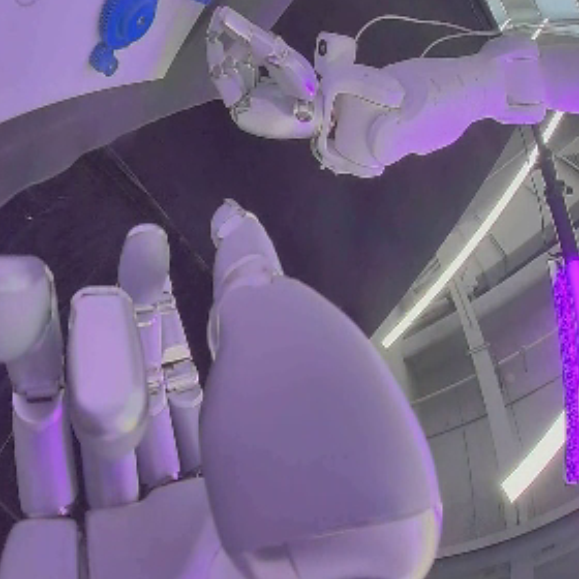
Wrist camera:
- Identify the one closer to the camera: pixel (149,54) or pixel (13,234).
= pixel (149,54)
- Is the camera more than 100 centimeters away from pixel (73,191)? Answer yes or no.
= No.
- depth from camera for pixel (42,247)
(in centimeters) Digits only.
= 52.4
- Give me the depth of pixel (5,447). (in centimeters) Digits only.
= 35.1
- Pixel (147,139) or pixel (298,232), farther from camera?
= pixel (298,232)
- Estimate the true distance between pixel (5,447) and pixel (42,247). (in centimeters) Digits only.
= 41.3
